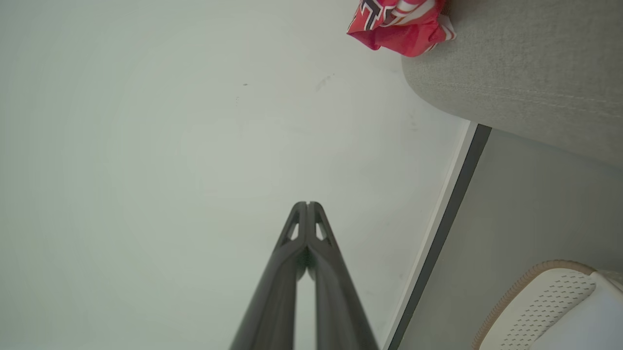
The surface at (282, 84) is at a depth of 0.43m.
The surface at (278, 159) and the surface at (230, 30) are 0.24m apart.
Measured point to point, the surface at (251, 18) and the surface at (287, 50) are 0.08m apart.
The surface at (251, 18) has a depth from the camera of 0.39m.
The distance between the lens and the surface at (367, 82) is 0.45m.
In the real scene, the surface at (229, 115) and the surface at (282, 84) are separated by 0.11m, point to point.
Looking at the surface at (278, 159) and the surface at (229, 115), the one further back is the surface at (278, 159).
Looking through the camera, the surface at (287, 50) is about 0.41m away.
